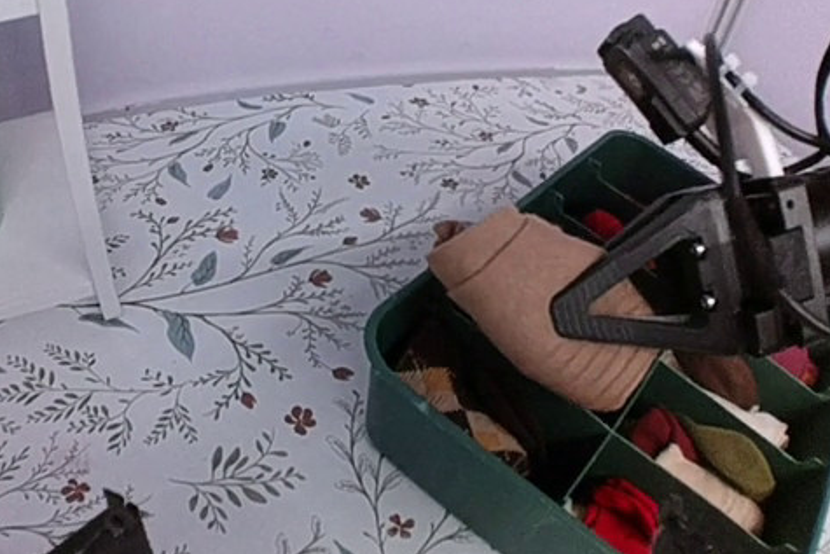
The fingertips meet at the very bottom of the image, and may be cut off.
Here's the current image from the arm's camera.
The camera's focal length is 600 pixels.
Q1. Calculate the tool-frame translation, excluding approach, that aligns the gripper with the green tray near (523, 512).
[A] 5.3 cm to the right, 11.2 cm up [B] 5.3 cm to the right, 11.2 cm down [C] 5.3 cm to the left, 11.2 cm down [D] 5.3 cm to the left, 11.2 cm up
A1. [B]

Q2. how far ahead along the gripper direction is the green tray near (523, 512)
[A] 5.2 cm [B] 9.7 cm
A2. [B]

